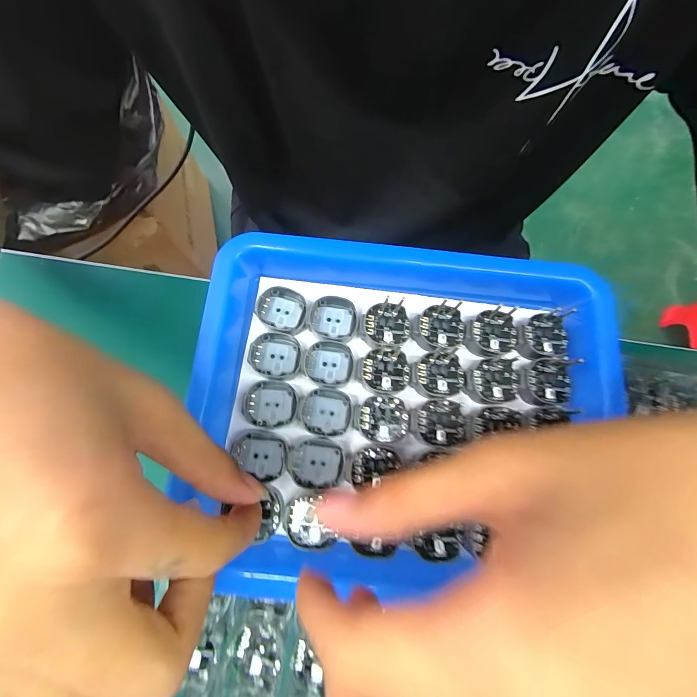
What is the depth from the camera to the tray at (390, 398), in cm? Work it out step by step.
Opposite edges: (184, 403), (628, 403)
True size across the line of sight ≈ 22.7 cm
Apparent size = 628 - 184 = 444 px
Focal length ≈ 330 px
Distance = focal length * true size / apparent size = 330 * 22.7 / 444 = 16.9 cm
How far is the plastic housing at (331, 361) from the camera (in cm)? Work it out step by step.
Opposite edges: (304, 363), (353, 363)
True size across the line of sight ≈ 2.7 cm
Apparent size = 353 - 304 = 49 px
Distance = focal length * true size / apparent size = 330 * 2.7 / 49 = 18.2 cm
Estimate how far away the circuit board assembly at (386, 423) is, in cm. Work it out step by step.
Opposite edges: (356, 420), (409, 420)
True size across the line of sight ≈ 2.8 cm
Apparent size = 409 - 356 = 53 px
Distance = focal length * true size / apparent size = 330 * 2.8 / 53 = 17.4 cm
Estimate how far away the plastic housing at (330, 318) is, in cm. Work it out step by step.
Opposite edges: (309, 318), (357, 318)
True size across the line of sight ≈ 2.7 cm
Apparent size = 357 - 309 = 48 px
Distance = focal length * true size / apparent size = 330 * 2.7 / 48 = 18.6 cm
